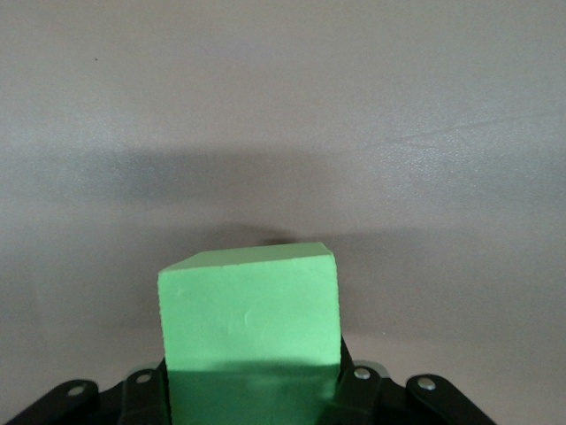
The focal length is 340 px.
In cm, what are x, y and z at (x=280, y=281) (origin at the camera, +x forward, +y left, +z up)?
(10.9, 0.1, -2.1)

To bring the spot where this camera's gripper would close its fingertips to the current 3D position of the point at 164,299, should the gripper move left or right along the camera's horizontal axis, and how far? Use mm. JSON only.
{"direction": "left", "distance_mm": 28}

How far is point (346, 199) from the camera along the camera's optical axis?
8.00 inches

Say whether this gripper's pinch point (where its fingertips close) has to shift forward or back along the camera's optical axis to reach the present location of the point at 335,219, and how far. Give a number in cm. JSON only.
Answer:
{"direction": "forward", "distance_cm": 4.2}

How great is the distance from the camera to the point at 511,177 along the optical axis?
195 mm

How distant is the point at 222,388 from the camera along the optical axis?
0.11 meters

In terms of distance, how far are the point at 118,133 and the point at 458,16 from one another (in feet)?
0.67

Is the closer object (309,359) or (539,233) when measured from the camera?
(309,359)

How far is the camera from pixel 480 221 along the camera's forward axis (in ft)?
0.66

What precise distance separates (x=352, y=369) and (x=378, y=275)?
0.10m

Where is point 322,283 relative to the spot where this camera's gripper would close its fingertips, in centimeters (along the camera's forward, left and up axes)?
(-5.4, -2.3, 3.7)

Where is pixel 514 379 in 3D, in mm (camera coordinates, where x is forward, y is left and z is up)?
(213, -144, -104)

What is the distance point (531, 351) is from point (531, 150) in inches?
4.81

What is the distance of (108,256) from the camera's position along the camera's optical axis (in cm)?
21.9

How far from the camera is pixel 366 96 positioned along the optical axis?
19.4 cm

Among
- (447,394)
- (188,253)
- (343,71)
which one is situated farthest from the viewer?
(188,253)

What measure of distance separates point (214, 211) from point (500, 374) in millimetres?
205

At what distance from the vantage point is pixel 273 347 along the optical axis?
4.34 inches

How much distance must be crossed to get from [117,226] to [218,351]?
0.14 meters

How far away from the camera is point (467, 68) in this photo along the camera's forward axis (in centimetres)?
18.8

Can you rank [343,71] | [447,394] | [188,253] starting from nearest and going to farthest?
[447,394] < [343,71] < [188,253]

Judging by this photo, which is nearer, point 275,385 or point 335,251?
point 275,385

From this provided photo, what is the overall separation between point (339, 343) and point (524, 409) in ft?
0.61

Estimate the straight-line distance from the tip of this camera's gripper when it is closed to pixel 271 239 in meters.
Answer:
0.06

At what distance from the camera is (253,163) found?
20.4 cm

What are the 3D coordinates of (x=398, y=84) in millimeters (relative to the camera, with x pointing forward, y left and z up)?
(191, -64, 73)
